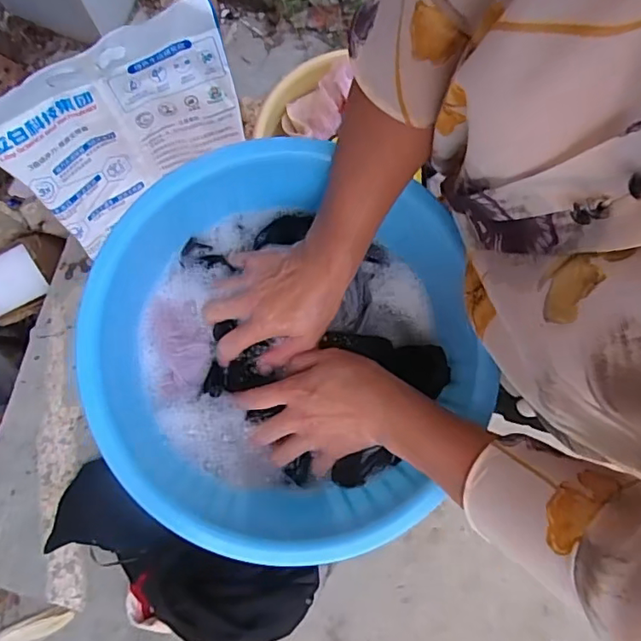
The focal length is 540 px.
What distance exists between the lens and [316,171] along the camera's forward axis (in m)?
0.499

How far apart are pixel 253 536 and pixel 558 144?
363 mm

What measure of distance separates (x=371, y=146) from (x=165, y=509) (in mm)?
328

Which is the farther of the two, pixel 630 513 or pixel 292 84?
pixel 292 84

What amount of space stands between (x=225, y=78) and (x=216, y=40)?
0.059 metres

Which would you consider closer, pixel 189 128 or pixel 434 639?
pixel 189 128

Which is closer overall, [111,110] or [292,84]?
[111,110]

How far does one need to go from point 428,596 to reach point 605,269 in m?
1.390

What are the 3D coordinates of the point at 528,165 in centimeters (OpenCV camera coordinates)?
(10.2, -7.7, 26.9)

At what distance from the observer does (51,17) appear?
145.0 cm

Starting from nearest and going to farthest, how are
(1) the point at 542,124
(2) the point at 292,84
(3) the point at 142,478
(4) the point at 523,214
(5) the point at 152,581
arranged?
(1) the point at 542,124 < (4) the point at 523,214 < (3) the point at 142,478 < (5) the point at 152,581 < (2) the point at 292,84

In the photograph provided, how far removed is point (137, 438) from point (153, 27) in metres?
0.519

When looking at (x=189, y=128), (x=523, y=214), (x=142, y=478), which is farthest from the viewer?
(x=189, y=128)

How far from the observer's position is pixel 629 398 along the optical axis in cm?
22.0

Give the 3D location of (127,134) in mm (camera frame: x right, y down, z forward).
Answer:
(-289, -278, 778)

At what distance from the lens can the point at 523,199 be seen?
0.293 meters

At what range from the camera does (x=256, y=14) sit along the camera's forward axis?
1.632 meters

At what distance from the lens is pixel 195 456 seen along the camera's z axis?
512 mm

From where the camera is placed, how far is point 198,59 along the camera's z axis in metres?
0.736

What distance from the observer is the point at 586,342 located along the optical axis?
24.5 centimetres

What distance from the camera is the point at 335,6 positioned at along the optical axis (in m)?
1.675

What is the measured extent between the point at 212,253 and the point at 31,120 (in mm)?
343

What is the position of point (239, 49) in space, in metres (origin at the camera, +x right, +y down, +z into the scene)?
(-0.256, -0.844, 1.631)
